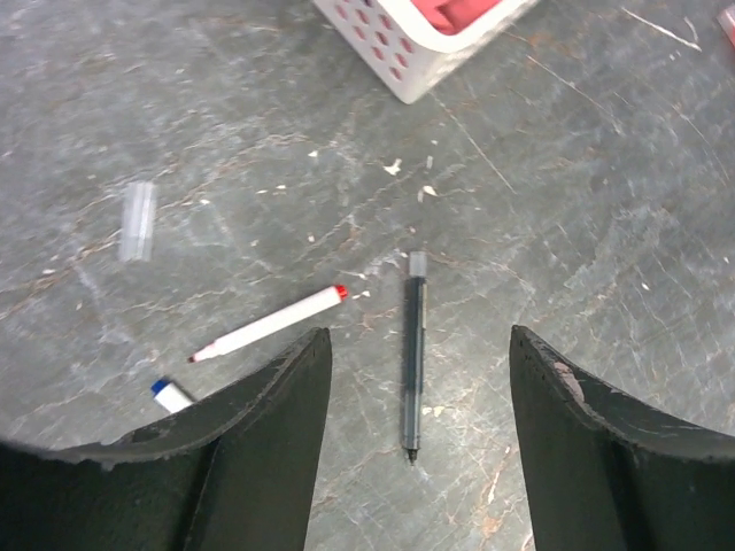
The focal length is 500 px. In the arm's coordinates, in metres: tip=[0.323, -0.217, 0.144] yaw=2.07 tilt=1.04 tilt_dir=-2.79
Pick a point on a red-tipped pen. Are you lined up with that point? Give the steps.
Red-tipped pen: at (270, 325)
Spot straight below the gripper: (363, 343)
Error right in the image: about -0.050 m
Error up in the image: about 0.009 m
Image right, in the arm's axes = (cos(yaw), sin(yaw)) = (cos(2.07), sin(2.07)) = (-0.479, 0.878)
Image up, in the arm's axes = (-sin(yaw), cos(yaw)) = (-0.878, -0.479)
Move = error right * image right + error up * image up = -0.050 * (-0.479, 0.878) + 0.009 * (-0.878, -0.479) = (0.016, -0.048) m
New position = tip + move = (0.323, -0.217) + (0.016, -0.048) = (0.339, -0.265) m
Length of the move = sqrt(0.016^2 + (-0.048)^2) = 0.051 m
Lined up (within 0.02 m)? 0.051 >= 0.02, so no
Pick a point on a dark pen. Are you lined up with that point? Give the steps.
Dark pen: at (412, 396)
Spot straight below the gripper: (363, 343)
Error right in the image: about 0.028 m
Error up in the image: about -0.029 m
Image right, in the arm's axes = (cos(yaw), sin(yaw)) = (cos(2.07), sin(2.07)) = (-0.479, 0.878)
Image up, in the arm's axes = (-sin(yaw), cos(yaw)) = (-0.878, -0.479)
Move = error right * image right + error up * image up = 0.028 * (-0.479, 0.878) + (-0.029) * (-0.878, -0.479) = (0.012, 0.038) m
New position = tip + move = (0.323, -0.217) + (0.012, 0.038) = (0.335, -0.179) m
Length of the move = sqrt(0.012^2 + 0.038^2) = 0.040 m
Lined up (within 0.02 m)? 0.040 >= 0.02, so no
